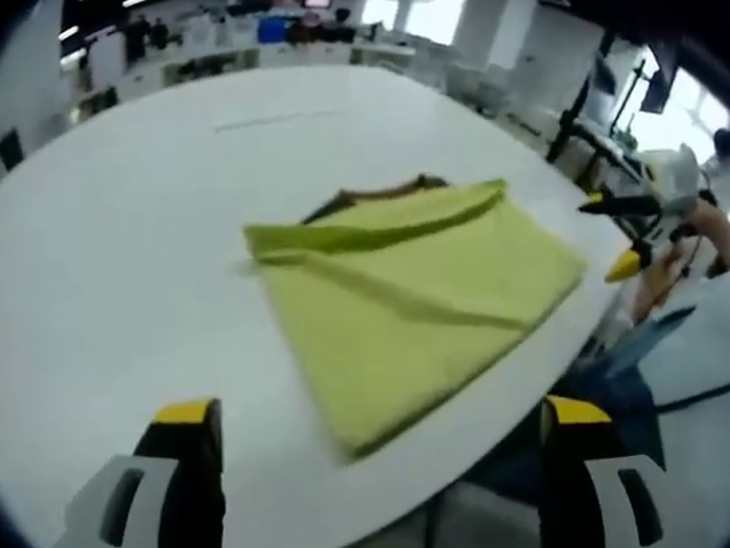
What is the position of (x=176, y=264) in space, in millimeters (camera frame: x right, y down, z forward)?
(-174, -10, 219)

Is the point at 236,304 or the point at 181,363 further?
the point at 236,304

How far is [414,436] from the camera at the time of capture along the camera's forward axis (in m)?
0.162

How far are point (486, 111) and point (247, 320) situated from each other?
3.703 metres

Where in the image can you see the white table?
[101, 224]

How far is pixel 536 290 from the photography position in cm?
26.2

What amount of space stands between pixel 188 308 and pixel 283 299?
0.267ft

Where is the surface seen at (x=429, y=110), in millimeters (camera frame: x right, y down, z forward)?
(161, -425, 630)

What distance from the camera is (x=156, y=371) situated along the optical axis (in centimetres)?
15.7

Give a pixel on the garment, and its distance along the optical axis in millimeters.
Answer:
[408,298], 229 millimeters

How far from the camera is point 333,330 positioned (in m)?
0.200

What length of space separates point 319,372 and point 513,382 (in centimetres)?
15.5

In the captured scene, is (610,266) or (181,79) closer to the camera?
(610,266)

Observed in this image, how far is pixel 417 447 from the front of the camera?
15.8cm

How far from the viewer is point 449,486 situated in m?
0.144

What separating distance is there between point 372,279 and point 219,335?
0.430 ft

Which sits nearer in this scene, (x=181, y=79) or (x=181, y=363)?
(x=181, y=363)

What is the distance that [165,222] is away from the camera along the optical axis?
9.86 inches

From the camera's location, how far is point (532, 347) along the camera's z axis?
0.724ft
